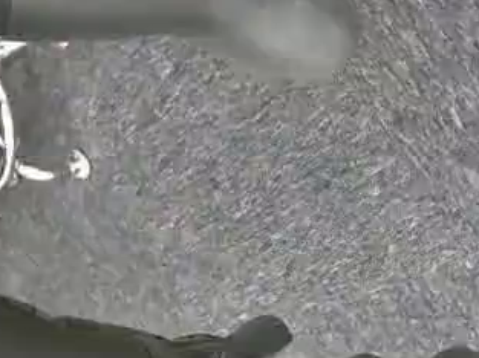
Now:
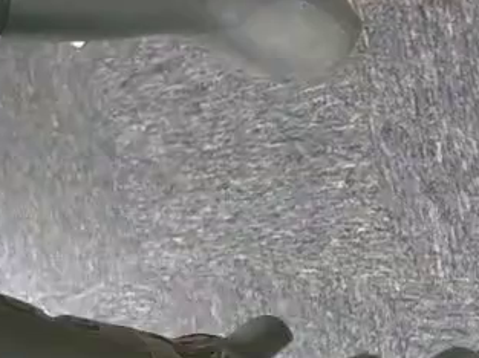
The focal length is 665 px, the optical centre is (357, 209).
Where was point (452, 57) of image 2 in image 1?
[432, 24]
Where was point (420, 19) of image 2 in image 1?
[388, 4]
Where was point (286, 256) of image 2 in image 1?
[352, 282]
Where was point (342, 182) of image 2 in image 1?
[376, 189]
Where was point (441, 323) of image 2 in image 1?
out of view
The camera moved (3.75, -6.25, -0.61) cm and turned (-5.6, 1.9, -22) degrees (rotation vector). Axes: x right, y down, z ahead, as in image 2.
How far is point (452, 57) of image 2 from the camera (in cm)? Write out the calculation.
In image 1: (432, 24)
Lens distortion: small
With the camera's turn undone = (432, 24) rotated by (5.6, -1.9, 22) degrees = (490, -6)
Parallax in y = -6 - 57 = -63 px
Pixels from centre = -6 - 209 = -215 px
Depth = (focal length * move down - pixels from centre * move ahead) / parallax = (665 * (-6.25) - (-215) * (-0.61)) / (-63) = (-4156.25 - 131.15) / (-63) = -4287.4 / (-63) = 68.1 cm
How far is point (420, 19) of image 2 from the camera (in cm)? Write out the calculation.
In image 1: (388, 4)
Lens distortion: small
With the camera's turn undone = (388, 4) rotated by (5.6, -1.9, 22) degrees = (457, -44)
Parallax in y = -44 - 19 = -63 px
Pixels from centre = -44 - 209 = -253 px
Depth = (focal length * move down - pixels from centre * move ahead) / parallax = (665 * (-6.25) - (-253) * (-0.61)) / (-63) = (-4156.25 - 154.33) / (-63) = -4310.58 / (-63) = 68.4 cm
